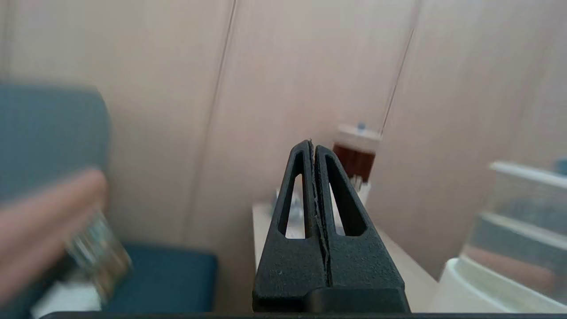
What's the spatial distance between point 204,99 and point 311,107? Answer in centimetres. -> ~47.9 centimetres
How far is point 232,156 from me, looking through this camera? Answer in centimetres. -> ~132.4 centimetres
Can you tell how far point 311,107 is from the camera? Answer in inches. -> ~52.3 inches
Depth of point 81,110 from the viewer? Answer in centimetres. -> ~93.5 centimetres
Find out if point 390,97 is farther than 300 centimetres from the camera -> no
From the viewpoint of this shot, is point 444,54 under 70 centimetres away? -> no
